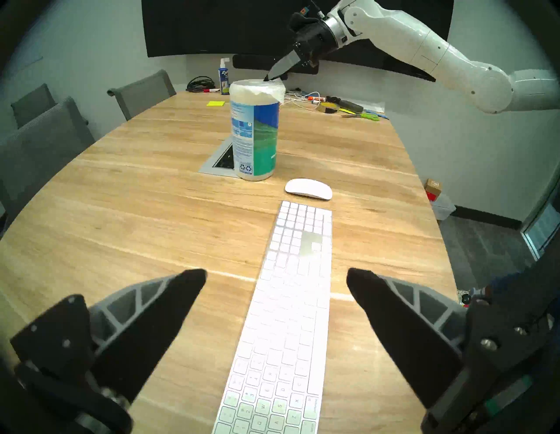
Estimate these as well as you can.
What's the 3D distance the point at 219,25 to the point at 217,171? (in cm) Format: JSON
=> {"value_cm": 97.9}
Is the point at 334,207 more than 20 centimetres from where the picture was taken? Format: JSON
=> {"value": true}
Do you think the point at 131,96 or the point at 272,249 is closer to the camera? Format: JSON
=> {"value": "point at 272,249"}
